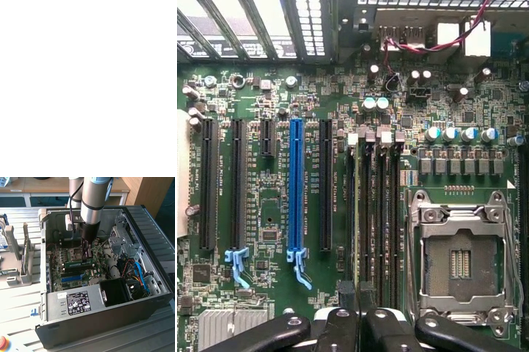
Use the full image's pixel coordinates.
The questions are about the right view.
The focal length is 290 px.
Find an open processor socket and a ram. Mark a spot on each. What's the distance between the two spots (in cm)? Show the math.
Open processor socket: at (461, 257), depth: about 20.5 cm
Ram: at (352, 219), depth: about 20.4 cm
Gap in the image plane: about 8.2 cm
Depth gap = 20.5 - 20.4 = 0.1 cm
Straight-line distance = sqrt(gap in the image plane^2 + depth gap^2) = sqrt(8.2^2 + 0.1^2) = 8.2 cm
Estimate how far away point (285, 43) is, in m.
0.184
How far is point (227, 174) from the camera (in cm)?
20.8
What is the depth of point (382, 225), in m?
0.206
